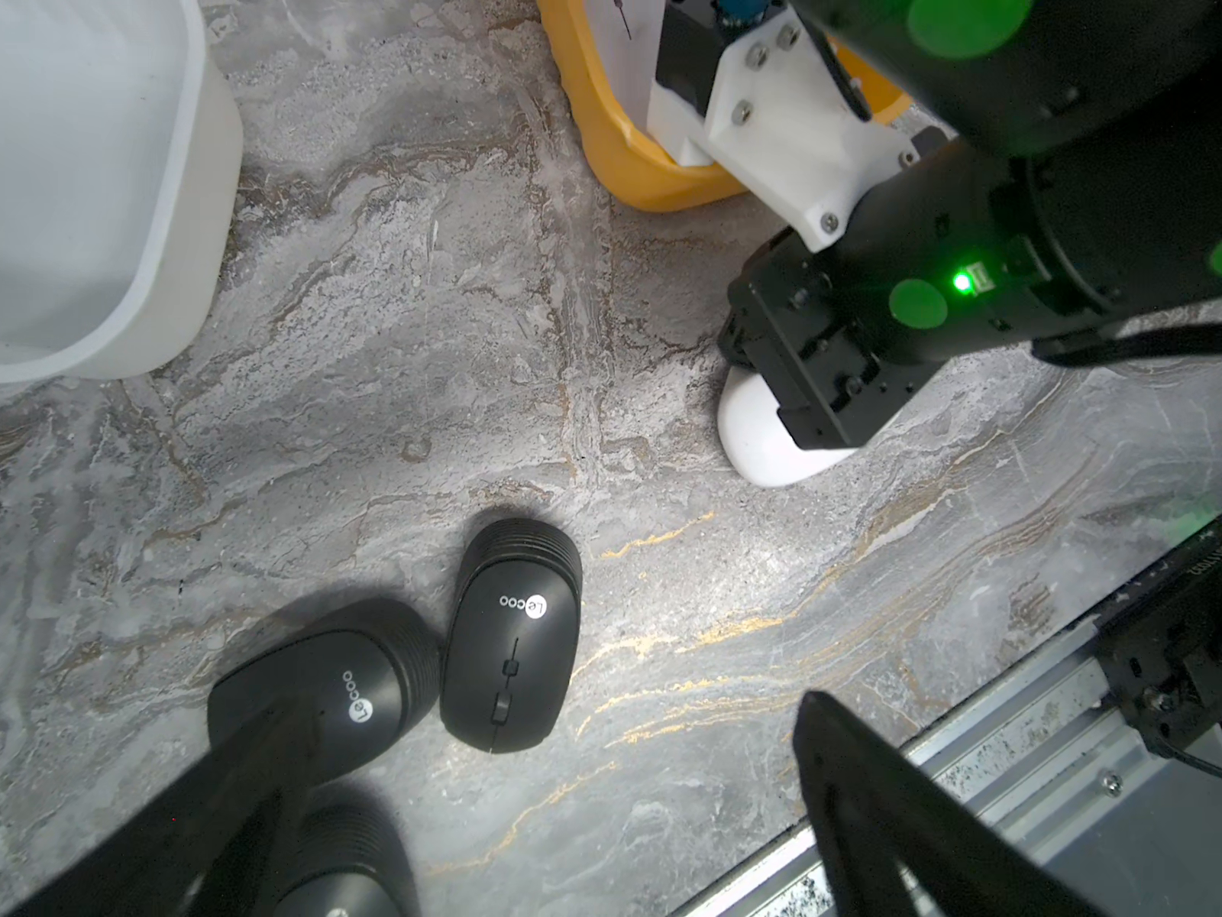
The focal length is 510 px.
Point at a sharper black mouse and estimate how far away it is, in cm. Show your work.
Position in the image: (360, 660)
Edge pixels: (292, 639), (365, 762)
Apparent span = √((365 - 292)² + (762 - 639)²) = 143 px
True span ≈ 5.6 cm
Distance from the camera = focal length × true span / apparent span = 510 × 5.6 / 143 = 20.0 cm
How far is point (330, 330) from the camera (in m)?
0.24
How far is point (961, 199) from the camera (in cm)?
13.5
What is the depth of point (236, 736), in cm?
8.3
